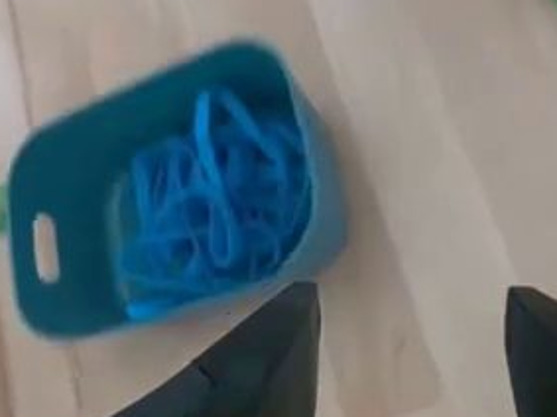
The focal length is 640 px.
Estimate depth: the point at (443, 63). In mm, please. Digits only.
293
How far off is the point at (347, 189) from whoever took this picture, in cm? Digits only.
30
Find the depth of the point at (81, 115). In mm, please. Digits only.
309
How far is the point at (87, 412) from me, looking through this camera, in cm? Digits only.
35
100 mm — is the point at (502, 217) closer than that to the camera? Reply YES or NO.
NO
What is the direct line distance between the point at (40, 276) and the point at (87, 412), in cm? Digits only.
8
